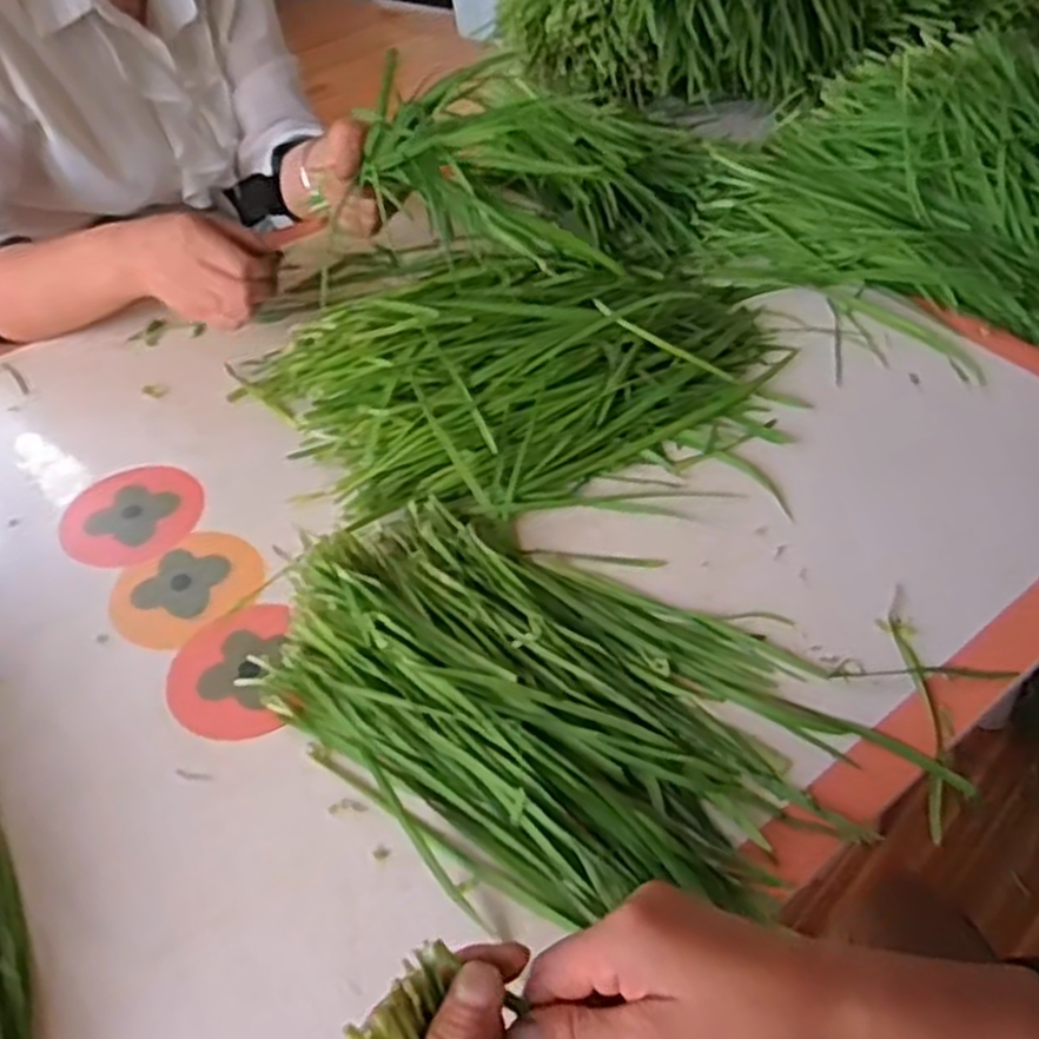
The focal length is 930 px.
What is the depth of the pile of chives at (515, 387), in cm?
68.9
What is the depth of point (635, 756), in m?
0.507
